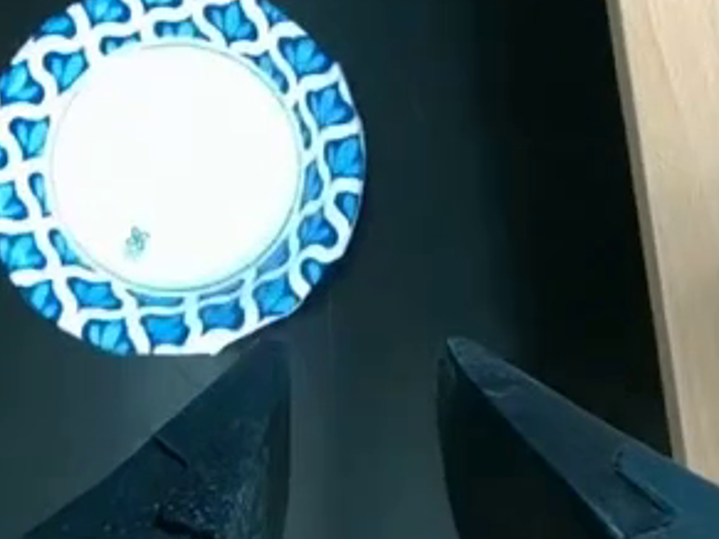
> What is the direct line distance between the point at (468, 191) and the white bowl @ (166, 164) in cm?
Around 15.8 cm.
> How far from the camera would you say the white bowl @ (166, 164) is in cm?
Around 41.4 cm.
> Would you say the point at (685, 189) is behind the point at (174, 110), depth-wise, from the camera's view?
No.
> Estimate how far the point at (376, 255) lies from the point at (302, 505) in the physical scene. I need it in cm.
Around 13.3 cm.
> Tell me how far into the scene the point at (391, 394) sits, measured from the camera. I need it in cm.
Around 41.8 cm.
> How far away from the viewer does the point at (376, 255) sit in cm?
Around 42.1 cm.
